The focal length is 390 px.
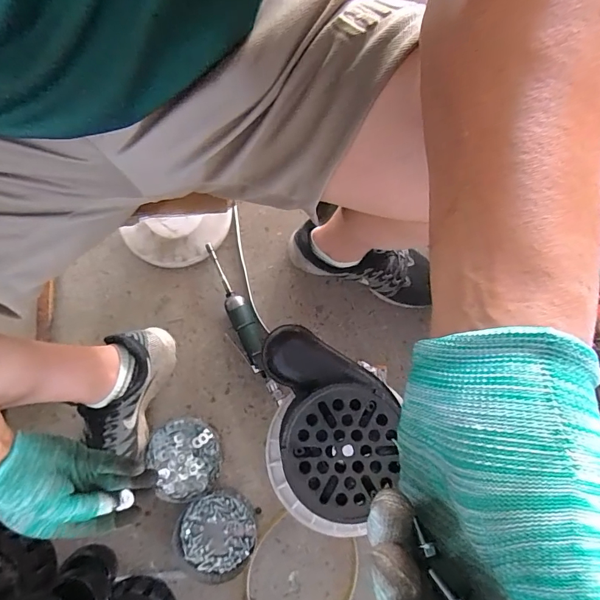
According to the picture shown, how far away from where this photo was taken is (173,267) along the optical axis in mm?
743

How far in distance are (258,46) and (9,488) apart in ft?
1.476

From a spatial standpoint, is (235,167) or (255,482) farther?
(255,482)

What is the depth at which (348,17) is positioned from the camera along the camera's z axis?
0.307 meters

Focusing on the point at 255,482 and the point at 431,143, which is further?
the point at 255,482

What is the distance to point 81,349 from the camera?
1.794 ft

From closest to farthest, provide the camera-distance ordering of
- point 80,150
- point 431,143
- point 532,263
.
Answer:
point 532,263, point 431,143, point 80,150

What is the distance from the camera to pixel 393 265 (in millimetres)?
680

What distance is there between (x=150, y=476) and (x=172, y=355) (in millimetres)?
257

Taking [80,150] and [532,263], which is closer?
[532,263]

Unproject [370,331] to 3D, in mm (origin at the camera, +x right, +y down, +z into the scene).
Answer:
(131, 60, 735)

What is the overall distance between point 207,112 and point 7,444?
0.363 m

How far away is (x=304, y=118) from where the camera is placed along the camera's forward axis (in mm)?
339

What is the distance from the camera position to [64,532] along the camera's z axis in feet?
1.342

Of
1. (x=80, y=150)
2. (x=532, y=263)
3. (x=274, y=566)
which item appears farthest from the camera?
(x=274, y=566)

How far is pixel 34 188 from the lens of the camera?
0.381 metres

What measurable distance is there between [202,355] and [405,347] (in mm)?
372

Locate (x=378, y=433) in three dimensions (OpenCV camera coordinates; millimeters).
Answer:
(82, 139, 410)

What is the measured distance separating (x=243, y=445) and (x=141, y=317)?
297 millimetres

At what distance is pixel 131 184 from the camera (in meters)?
0.402

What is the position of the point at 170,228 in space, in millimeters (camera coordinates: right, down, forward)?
(-229, -126, 697)

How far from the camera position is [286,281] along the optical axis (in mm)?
743

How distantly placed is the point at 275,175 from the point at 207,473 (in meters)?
0.513
